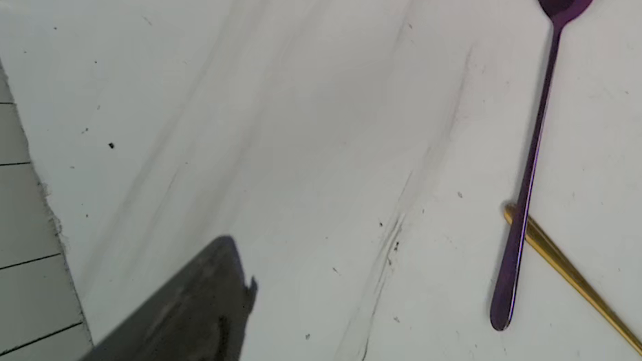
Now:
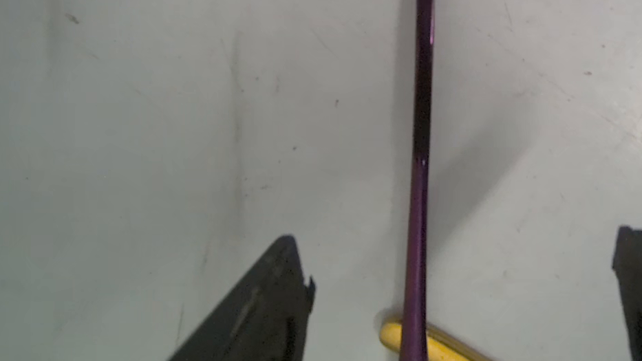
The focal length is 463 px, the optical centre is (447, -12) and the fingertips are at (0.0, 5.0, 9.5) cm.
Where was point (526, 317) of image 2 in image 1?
[581, 226]
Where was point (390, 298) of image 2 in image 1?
[511, 194]
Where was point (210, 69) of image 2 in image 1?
[457, 57]
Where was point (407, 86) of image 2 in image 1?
[541, 78]
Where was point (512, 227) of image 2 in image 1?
[580, 168]
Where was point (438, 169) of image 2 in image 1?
[547, 124]
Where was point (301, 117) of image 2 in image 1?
[490, 86]
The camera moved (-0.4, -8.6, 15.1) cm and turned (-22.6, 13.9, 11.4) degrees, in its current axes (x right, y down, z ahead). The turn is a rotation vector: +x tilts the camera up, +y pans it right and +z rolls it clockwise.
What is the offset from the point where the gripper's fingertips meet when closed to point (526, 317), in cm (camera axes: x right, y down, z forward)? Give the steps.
In image 1: (581, 226)
Lens distortion: small
Without the rotation = (581, 226) rotated by (22.6, -13.9, -11.4) degrees = (478, 5)
Parallax in y = 5 - 317 = -312 px
Pixels from centre = 5 - (-12) = 17 px
Depth = (focal length * move down - pixels from centre * move ahead) / parallax = (463 * (-8.6) - 17 * 15.1) / (-312) = (-3981.8 - 256.7) / (-312) = -4238.5 / (-312) = 13.6 cm
Right of the camera ~ 2.3 cm
Down from the camera ~ 9.1 cm
From the fingertips = (right, down, depth) - fingertips = (2.3, 9.1, 13.6) - (0.0, 5.0, 9.5) = (2.3, 4.1, 4.1) cm
Would closing now pinch that exact spot? no
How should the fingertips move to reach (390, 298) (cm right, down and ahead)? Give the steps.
In image 1: (511, 194)
Lens distortion: small
Without the rotation = (511, 194) rotated by (22.6, -13.9, -11.4) degrees = (415, -6)
Parallax in y = -6 - 298 = -304 px
Pixels from centre = -6 - (-12) = 6 px
Depth = (focal length * move down - pixels from centre * move ahead) / parallax = (463 * (-8.6) - 6 * 15.1) / (-304) = (-3981.8 - 90.6) / (-304) = -4072.4 / (-304) = 13.4 cm
Right of the camera ~ -1.7 cm
Down from the camera ~ 8.4 cm
From the fingertips = (right, down, depth) - fingertips = (-1.7, 8.4, 13.4) - (0.0, 5.0, 9.5) = (-1.7, 3.4, 3.9) cm
Would closing now pinch that exact spot? no
